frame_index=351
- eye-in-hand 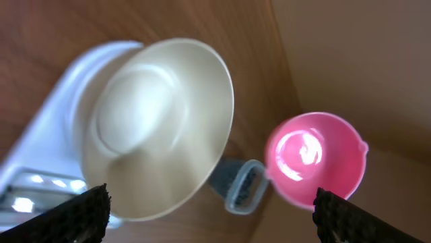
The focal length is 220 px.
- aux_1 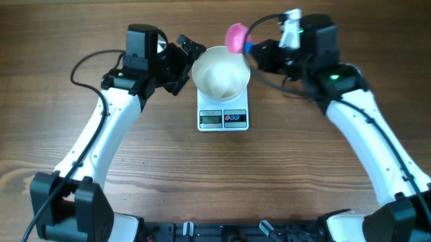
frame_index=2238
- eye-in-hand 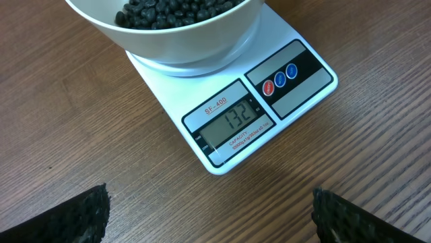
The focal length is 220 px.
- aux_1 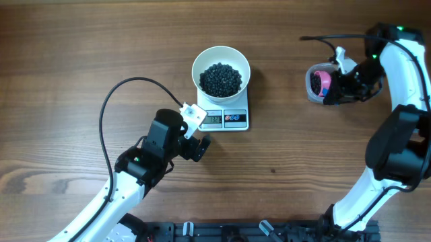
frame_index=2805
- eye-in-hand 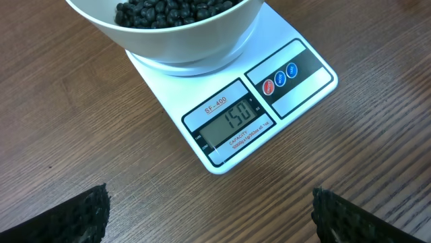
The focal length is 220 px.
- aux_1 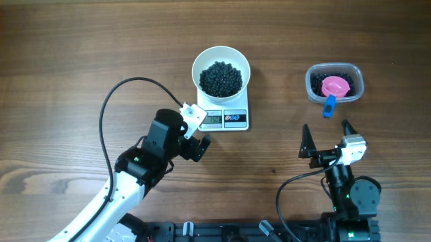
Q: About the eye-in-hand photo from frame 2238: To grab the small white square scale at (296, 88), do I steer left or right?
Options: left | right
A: right
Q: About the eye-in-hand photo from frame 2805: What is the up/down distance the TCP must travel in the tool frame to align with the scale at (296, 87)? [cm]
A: Up by 1.1 cm.
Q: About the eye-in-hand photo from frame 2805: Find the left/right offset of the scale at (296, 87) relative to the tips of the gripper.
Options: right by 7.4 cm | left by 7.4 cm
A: right by 7.4 cm
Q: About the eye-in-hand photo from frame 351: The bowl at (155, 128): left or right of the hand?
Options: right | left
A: left
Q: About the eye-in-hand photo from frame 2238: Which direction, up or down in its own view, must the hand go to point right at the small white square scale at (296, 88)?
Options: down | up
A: up
